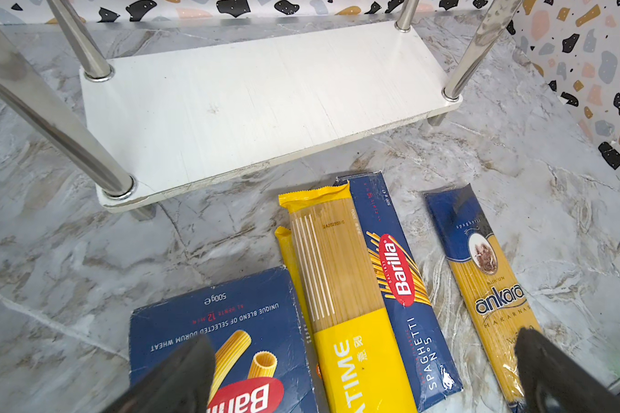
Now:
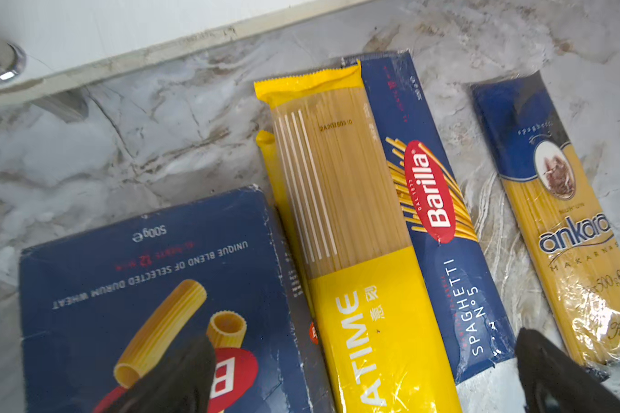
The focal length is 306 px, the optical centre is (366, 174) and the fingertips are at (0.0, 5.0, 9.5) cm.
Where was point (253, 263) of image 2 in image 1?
[282, 318]
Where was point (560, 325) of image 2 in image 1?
[495, 370]
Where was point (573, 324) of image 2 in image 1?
[503, 369]
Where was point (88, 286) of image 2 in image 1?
[174, 335]
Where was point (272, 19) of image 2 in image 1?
[292, 155]
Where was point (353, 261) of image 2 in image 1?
[345, 318]
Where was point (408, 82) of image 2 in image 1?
[380, 193]
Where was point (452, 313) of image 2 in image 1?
[414, 357]
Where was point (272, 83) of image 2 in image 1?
[290, 195]
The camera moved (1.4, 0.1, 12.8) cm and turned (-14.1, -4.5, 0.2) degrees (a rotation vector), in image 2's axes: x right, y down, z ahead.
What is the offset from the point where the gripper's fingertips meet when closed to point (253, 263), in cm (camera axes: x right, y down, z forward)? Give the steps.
Same point in image 1: (282, 318)
Lens distortion: small
With the camera's turn undone = (282, 318) rotated by (14.1, 4.5, -0.2) degrees = (313, 233)
Shift in x = 313 − 253 = 60 px
Pixels from centre = 313 − 366 = -53 px
Depth = (focal length × move right − pixels from centre × move ahead) ÷ shift = (306 × 1.4 − (-53) × 12.8) ÷ 60 = (428.4 − (-678.4)) ÷ 60 = 1106.8 ÷ 60 = 18.4 cm
Right of the camera ≈ -6.8 cm
Down from the camera ≈ 5.1 cm
Offset = (right, down, depth) − fingertips = (-6.8, 5.1, 18.4) − (0.0, 5.0, 9.5) = (-6.8, 0.1, 8.9) cm
Would the fingertips close on that exact spot? no
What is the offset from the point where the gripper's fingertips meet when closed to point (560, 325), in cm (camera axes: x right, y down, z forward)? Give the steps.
Same point in image 1: (495, 370)
Lens distortion: small
With the camera's turn undone = (495, 370) rotated by (14.1, 4.5, -0.2) degrees = (508, 281)
Shift in x = 508 − 560 = -52 px
Pixels from centre = 508 − 366 = 142 px
Depth = (focal length × move right − pixels from centre × move ahead) ÷ shift = (306 × 1.4 − 142 × 12.8) ÷ (-52) = (428.4 − 1817.6) ÷ (-52) = -1389.2 ÷ (-52) = 26.7 cm
Right of the camera ≈ 16.9 cm
Down from the camera ≈ 12.3 cm
Offset = (right, down, depth) − fingertips = (16.9, 12.3, 26.7) − (0.0, 5.0, 9.5) = (16.9, 7.3, 17.2) cm
Would the fingertips close on that exact spot? no
